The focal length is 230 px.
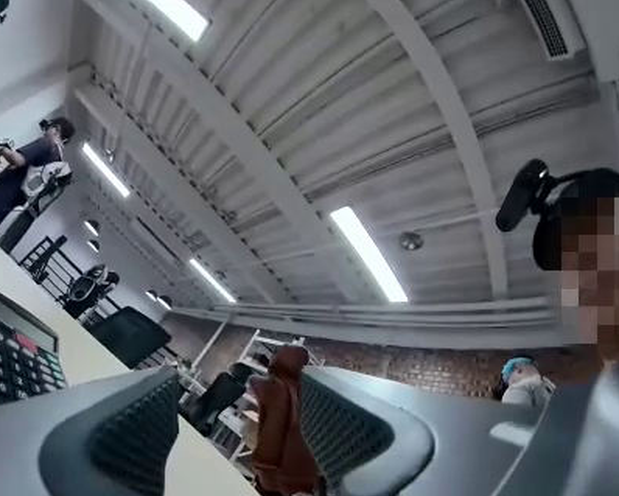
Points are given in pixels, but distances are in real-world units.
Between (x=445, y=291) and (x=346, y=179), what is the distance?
1927 millimetres

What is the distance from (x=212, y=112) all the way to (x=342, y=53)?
1.35 meters

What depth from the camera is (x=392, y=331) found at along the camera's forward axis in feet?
10.46

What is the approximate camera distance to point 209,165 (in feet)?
9.62

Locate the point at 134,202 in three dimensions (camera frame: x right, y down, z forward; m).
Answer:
(-3.508, -0.990, 3.859)

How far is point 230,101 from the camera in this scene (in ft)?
7.14

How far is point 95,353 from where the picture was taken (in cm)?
45.6

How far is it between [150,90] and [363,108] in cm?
263.5

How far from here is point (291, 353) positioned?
0.839ft

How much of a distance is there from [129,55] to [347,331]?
4954mm

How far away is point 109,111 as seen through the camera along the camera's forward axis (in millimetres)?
2416

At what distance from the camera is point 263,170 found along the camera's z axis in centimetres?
245.3

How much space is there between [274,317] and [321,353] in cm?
140.6

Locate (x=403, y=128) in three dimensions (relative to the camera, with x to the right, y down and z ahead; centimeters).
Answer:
(82.9, -98.7, 191.1)

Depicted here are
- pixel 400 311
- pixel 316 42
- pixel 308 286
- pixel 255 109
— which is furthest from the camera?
pixel 308 286

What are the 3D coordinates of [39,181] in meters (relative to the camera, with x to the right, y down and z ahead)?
(-1.849, -0.526, 0.918)

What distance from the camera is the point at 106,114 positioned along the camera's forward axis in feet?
7.83

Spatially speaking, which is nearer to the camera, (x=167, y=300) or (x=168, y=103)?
(x=168, y=103)

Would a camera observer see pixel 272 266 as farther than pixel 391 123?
Yes

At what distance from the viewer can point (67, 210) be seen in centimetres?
331.0

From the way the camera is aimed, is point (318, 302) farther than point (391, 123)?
Yes

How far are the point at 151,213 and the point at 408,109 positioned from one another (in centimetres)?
467.2

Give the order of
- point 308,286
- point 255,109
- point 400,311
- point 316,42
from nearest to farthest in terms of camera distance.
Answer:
1. point 316,42
2. point 255,109
3. point 400,311
4. point 308,286
